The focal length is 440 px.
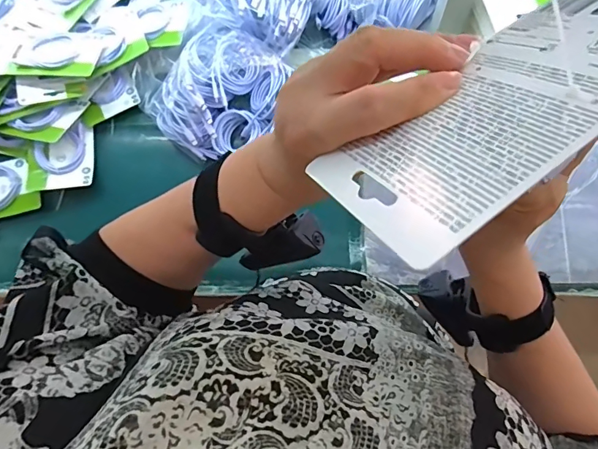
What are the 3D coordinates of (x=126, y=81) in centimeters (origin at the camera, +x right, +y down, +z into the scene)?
(-30.6, -25.7, 82.5)

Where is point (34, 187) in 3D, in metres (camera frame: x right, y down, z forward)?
(-0.445, -0.064, 0.804)

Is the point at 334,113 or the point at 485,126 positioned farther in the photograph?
the point at 334,113

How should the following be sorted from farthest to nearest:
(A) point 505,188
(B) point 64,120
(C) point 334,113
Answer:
(B) point 64,120
(C) point 334,113
(A) point 505,188

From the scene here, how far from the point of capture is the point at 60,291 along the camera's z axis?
292mm

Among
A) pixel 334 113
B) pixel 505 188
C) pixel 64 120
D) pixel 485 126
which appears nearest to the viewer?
pixel 505 188

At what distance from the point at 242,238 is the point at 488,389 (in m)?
0.186

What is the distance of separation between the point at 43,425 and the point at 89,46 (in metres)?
0.740

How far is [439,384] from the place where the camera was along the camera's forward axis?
24.9cm

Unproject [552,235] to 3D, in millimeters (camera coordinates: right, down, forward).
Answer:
(432, 19, 697)

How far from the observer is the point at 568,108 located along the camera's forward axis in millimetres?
157

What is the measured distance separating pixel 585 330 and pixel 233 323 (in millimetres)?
1799

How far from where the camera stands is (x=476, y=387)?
0.246 meters

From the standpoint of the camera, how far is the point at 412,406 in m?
0.240

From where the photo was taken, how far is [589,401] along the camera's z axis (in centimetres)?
32.1

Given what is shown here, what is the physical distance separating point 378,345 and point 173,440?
0.424ft

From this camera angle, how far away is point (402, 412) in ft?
0.785

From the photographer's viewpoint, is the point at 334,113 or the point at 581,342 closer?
the point at 334,113

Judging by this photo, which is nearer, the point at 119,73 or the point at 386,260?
the point at 386,260

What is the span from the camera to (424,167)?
0.171 metres

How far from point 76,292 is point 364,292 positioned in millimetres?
216

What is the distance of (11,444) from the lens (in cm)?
20.4

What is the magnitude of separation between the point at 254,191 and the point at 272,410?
5.05 inches
